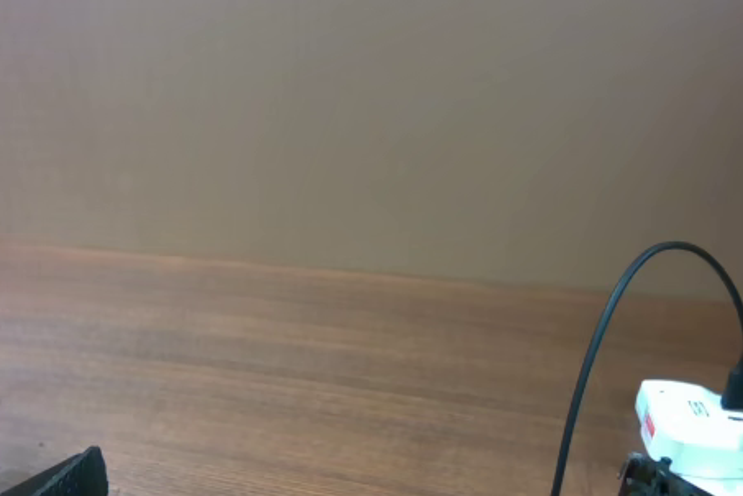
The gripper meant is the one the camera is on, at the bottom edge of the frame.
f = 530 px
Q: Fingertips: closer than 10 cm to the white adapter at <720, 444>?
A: No
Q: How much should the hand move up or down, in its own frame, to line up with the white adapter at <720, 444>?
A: Down 13.4 cm
